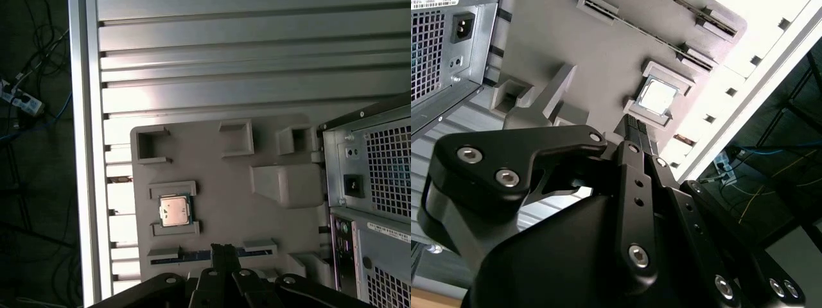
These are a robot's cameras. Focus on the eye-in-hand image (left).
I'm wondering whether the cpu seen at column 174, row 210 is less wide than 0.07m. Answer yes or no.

yes

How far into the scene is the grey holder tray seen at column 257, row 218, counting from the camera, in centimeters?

30.6

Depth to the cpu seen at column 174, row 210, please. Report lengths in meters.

0.292

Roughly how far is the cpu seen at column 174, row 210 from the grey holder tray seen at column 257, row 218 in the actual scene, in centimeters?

10.0

